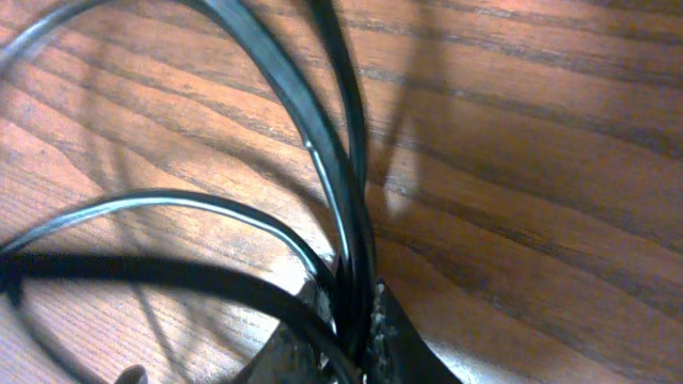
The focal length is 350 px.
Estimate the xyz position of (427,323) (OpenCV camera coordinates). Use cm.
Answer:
(2.4, 3.5, 9.1)

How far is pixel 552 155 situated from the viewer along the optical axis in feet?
0.257

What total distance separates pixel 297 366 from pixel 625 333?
0.073 m

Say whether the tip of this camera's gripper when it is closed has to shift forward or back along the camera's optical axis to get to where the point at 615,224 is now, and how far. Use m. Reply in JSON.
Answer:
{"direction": "back", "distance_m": 0.020}

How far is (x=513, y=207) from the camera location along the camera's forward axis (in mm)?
82

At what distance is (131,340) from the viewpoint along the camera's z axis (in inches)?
5.22

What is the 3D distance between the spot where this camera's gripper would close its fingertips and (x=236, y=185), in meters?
0.050

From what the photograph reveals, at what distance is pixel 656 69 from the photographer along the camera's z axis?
2.78 inches

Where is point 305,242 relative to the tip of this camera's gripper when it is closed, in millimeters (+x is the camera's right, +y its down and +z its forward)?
(-9, -20, 3)

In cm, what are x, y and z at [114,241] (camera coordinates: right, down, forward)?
(-8.5, 2.0, 13.1)

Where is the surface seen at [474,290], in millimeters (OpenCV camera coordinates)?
(34, 25, 87)

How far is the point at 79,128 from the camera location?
134mm

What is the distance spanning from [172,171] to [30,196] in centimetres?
8.3

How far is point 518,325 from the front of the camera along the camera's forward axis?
0.084m

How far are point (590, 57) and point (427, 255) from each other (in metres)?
0.058

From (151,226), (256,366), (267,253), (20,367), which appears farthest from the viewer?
(20,367)

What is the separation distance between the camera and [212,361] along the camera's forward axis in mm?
119

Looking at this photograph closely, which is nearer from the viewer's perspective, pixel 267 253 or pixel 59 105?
pixel 267 253

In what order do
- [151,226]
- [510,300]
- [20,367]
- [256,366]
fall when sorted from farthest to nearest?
[20,367] > [151,226] > [510,300] > [256,366]

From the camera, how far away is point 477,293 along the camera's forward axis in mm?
86

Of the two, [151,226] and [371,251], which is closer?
[371,251]

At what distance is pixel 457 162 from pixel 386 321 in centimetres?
4.2

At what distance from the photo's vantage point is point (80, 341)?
0.144 metres

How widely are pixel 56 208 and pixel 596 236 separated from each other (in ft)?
0.615

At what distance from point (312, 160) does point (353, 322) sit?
0.044 m

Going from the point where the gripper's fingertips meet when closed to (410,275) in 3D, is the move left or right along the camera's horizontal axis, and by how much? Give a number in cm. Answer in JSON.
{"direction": "right", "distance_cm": 1.9}

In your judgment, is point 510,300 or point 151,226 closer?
point 510,300
